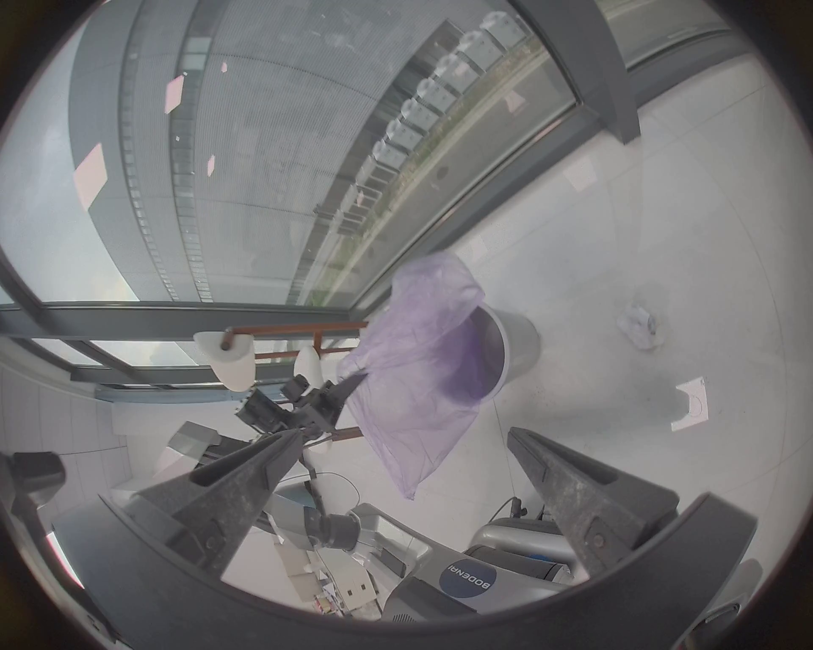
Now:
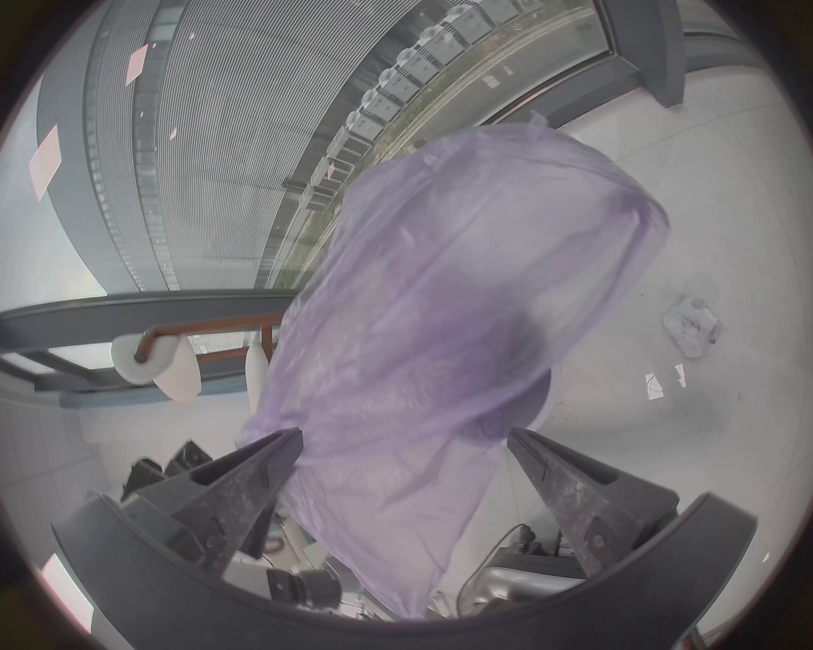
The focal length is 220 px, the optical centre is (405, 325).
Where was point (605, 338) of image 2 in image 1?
[570, 339]
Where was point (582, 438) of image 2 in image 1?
[560, 421]
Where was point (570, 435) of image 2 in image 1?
[550, 418]
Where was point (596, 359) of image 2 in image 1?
[565, 355]
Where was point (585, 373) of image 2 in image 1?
[557, 367]
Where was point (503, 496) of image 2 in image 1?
[501, 477]
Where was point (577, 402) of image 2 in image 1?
[553, 390]
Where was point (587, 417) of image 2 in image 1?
[562, 403]
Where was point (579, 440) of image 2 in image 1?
[557, 423]
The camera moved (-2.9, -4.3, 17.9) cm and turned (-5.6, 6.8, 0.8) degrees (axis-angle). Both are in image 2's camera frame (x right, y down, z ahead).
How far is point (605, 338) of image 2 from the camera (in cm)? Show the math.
In image 1: (570, 339)
Lens distortion: too large to triangulate
Depth ≈ 31.7 cm
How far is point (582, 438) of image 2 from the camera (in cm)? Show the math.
In image 1: (560, 421)
Lens distortion: too large to triangulate
Depth ≈ 34.3 cm
